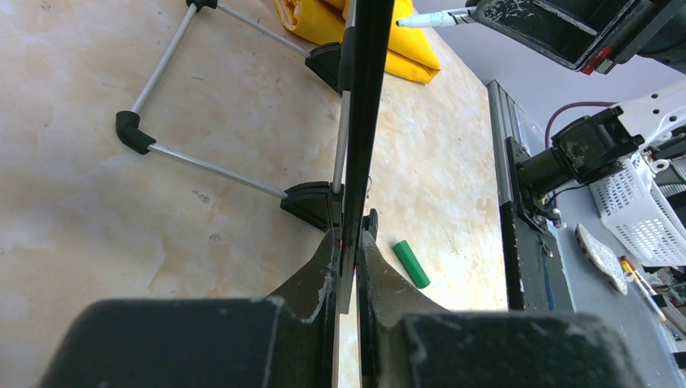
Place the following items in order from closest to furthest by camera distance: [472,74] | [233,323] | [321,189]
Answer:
[233,323] < [321,189] < [472,74]

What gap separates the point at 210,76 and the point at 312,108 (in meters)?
0.089

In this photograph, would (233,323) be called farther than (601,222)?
No

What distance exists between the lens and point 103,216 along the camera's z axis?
161mm

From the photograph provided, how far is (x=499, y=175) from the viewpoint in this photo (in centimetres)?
53.8

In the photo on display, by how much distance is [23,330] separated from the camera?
127mm

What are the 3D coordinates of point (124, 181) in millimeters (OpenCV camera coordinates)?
(-112, -6, 173)

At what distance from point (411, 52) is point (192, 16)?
26.7 cm

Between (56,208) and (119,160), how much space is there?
3.7cm

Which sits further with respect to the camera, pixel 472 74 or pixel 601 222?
pixel 601 222

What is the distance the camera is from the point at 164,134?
0.200 m

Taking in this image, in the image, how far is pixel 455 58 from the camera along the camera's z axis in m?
0.674

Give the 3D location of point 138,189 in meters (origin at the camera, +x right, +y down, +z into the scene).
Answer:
(-0.107, -0.002, 0.176)

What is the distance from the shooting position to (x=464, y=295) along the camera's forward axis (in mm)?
324

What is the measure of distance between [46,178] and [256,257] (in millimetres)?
104

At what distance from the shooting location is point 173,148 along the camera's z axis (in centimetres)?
20.0

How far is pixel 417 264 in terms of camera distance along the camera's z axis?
28.5 centimetres

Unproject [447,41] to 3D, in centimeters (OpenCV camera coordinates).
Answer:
(20.9, -32.2, 73.2)

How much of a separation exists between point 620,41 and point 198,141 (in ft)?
0.895

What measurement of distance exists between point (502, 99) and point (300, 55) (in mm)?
566

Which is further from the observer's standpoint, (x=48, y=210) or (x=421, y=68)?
(x=421, y=68)

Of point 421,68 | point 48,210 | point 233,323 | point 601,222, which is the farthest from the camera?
point 601,222

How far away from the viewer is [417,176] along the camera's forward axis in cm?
36.7
